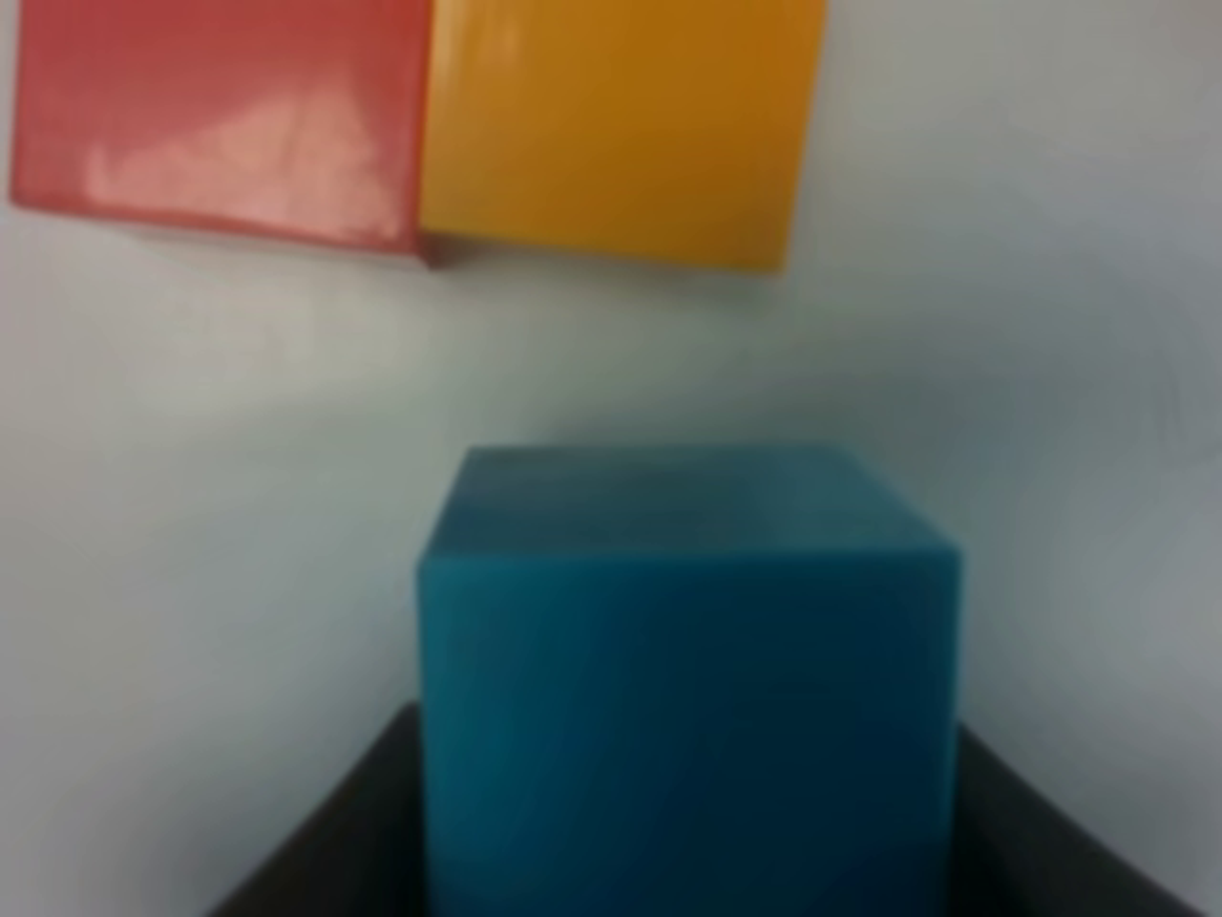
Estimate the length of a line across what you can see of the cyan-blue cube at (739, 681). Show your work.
Actual size ~ 4.2 cm
Edges: (422, 681), (955, 681)
Size in pixels = 955 - 422 = 533 px
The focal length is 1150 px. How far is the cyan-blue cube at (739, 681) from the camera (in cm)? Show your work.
Distance from the camera = focal length * actual size / size in pixels = 1150 * 4.2 / 533 = 9.1 cm
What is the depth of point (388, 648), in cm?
15.9
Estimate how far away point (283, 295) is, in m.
0.154
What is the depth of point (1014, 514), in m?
0.166
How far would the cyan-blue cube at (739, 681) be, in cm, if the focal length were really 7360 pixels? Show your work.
Distance from the camera = focal length * actual size / size in pixels = 7360 * 4.2 / 533 = 58.0 cm
